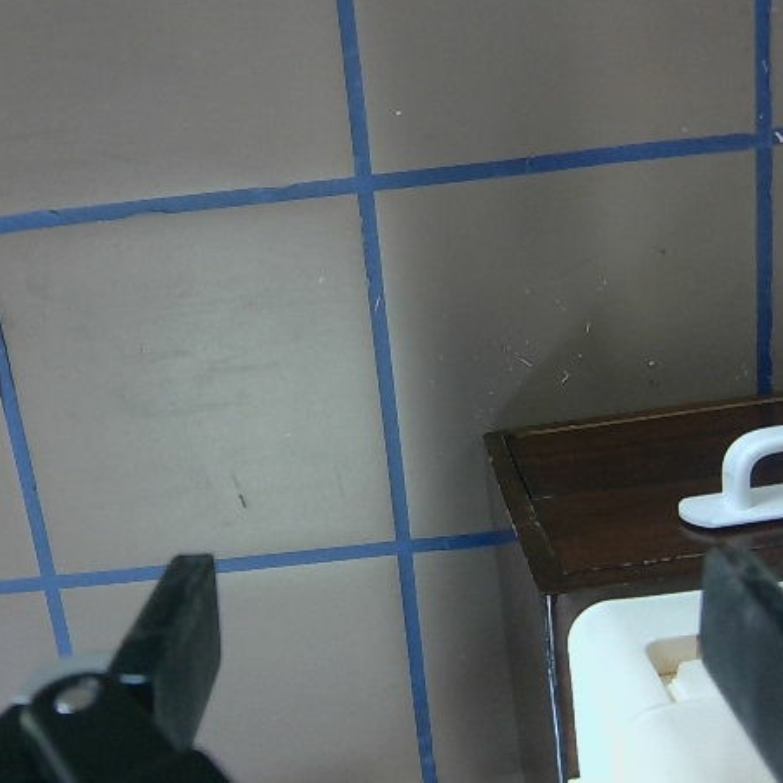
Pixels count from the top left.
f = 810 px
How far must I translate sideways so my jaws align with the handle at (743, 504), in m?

0.132 meters right

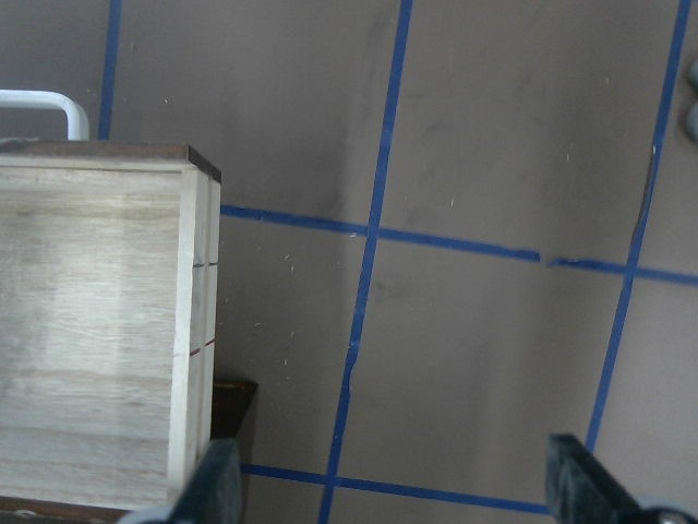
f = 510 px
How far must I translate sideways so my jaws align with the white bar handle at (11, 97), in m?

0.219 meters left

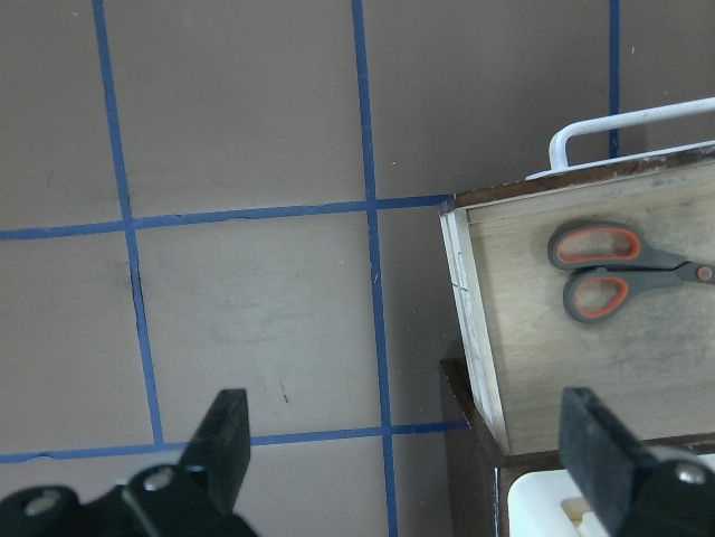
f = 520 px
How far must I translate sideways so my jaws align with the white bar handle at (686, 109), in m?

0.210 meters right

